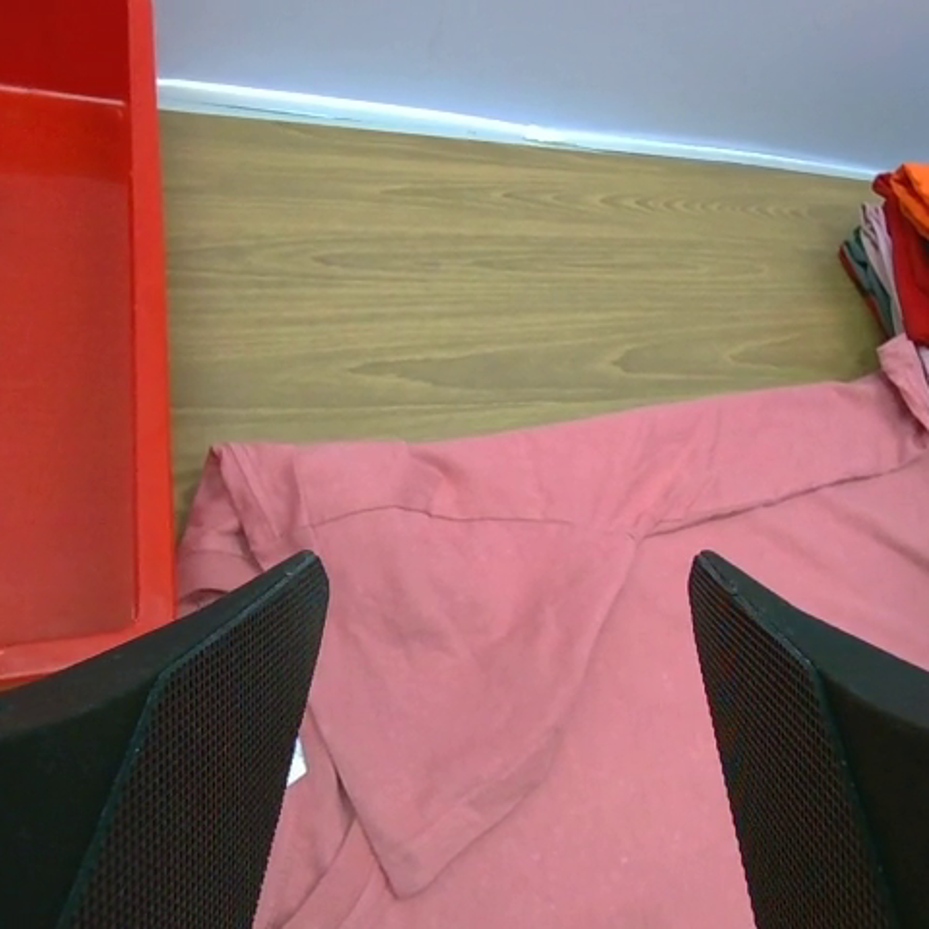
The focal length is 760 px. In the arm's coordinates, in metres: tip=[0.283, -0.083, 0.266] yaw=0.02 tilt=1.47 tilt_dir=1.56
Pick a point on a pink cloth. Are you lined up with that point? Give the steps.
Pink cloth: pixel (511, 744)
Where the gripper would land if it went straight down: (348, 801)
Error right in the image ≈ 0.077 m
Error up in the image ≈ 0.031 m
Image right, in the arm's axes = (cos(yaw), sin(yaw)) = (cos(0.02), sin(0.02)) = (1.000, 0.020)
Image up, in the arm's axes = (-sin(yaw), cos(yaw)) = (-0.020, 1.000)
Move = error right * image right + error up * image up = 0.077 * (1.000, 0.020) + 0.031 * (-0.020, 1.000) = (0.076, 0.033) m
Goal = tip + move = (0.283, -0.083) + (0.076, 0.033) = (0.359, -0.050) m
Length of the move = sqrt(0.076^2 + 0.033^2) = 0.083 m
Lined up (within 0.02 m)? 0.083 >= 0.02, so no
